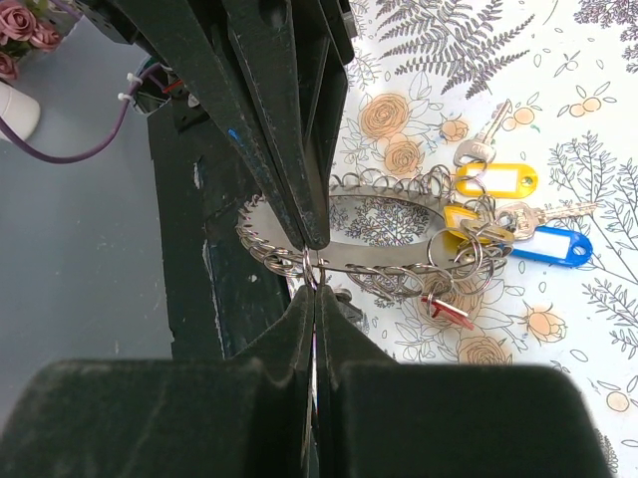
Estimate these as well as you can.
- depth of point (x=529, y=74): 0.257 m
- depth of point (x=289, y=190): 0.135 m
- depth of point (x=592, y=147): 0.229 m
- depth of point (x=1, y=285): 0.516 m
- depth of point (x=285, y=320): 0.105 m
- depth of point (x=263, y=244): 0.177 m
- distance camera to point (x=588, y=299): 0.210 m
